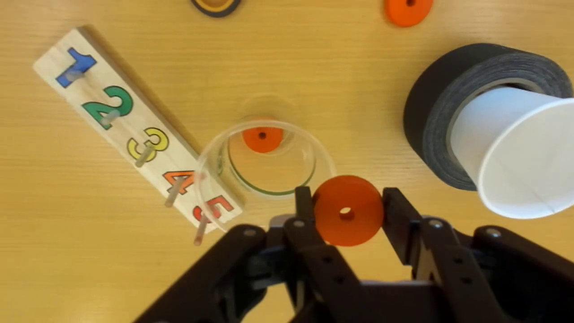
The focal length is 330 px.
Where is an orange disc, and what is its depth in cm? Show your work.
Location: (347, 229)
Endpoints: (344, 175), (353, 246)
Apparent size = √((353 - 344)² + (246 - 175)²) = 72 px
Actual size ≈ 3.6 cm
Depth = focal length × actual size / apparent size = 330 × 3.6 / 72 = 16.5 cm
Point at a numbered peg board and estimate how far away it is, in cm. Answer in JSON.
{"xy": [108, 105], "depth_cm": 28.5}
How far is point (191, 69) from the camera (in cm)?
28.5
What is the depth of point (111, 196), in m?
0.342
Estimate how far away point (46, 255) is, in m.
0.376
